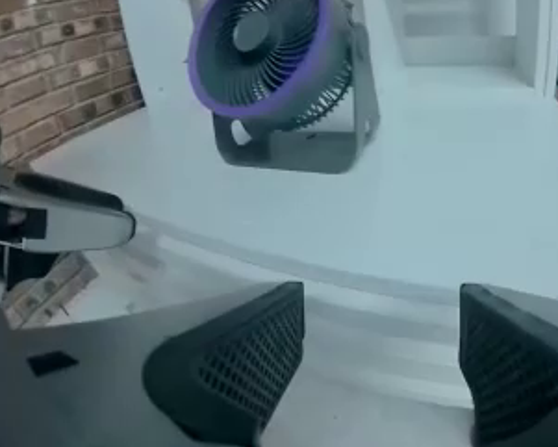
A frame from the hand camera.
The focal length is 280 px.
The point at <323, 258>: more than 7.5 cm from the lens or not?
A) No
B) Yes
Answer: B
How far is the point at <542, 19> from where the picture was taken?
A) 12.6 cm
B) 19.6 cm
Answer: B
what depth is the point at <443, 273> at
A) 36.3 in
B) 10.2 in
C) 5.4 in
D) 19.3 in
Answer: C
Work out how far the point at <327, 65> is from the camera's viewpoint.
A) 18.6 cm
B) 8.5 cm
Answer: A
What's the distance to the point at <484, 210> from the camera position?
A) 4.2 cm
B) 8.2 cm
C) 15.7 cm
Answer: C
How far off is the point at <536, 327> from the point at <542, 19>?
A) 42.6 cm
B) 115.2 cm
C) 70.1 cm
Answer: A
